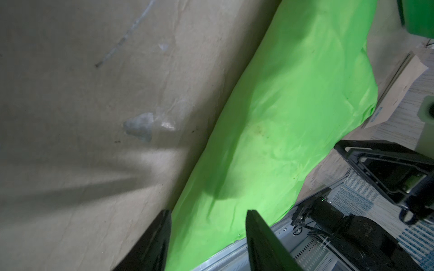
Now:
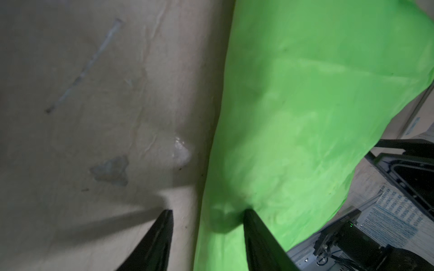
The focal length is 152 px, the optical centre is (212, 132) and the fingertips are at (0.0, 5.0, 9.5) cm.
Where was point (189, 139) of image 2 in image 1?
[203, 105]
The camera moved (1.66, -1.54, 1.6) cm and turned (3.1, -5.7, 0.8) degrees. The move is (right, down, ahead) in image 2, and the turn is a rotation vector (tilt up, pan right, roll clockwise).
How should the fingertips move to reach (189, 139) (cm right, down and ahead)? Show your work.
In image 1: (203, 105)
Lens distortion: small
With the camera's turn undone = (203, 105) rotated by (-3.1, 5.7, -0.8) degrees = (218, 113)
Shift in x = 218 - 189 = 29 px
Pixels from centre = 218 - 212 = 6 px
Depth = (focal length * move right - pixels from centre * move ahead) / shift = (152 * 1.66 - 6 * 1.6) / 29 = (252.32 - 9.6) / 29 = 242.72 / 29 = 8.4 cm
Right of the camera = (x - centre x) * depth / focal length = (189 - 212) * 8.4 / 152 = -1.3 cm
Down from the camera = (y - centre y) * depth / focal length = (139 - 132) * 8.4 / 152 = 0.4 cm
From the fingertips = (right, down, depth) - fingertips = (-1.3, 0.4, 8.4) - (0.0, 5.0, 9.5) = (-1.3, -4.6, -1.1) cm
If I closed now, would that point be between the fingertips? no
